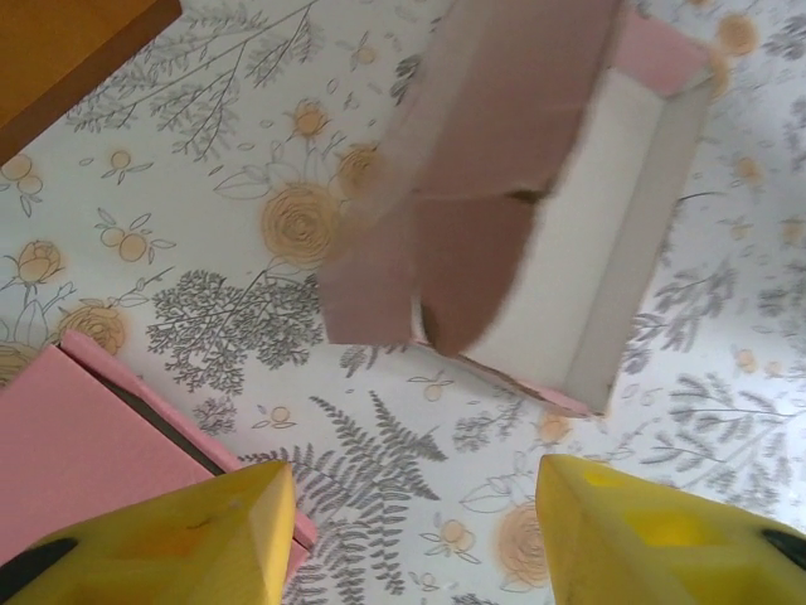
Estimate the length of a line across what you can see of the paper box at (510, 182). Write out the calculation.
True span ≈ 16.5 cm
Edge pixels: (385, 139), (663, 236)
Span in the image = √((663 - 385)² + (236 - 139)²) = 294 px
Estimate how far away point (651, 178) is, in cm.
28.2
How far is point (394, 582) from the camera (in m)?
0.228
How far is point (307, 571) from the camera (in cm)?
22.1
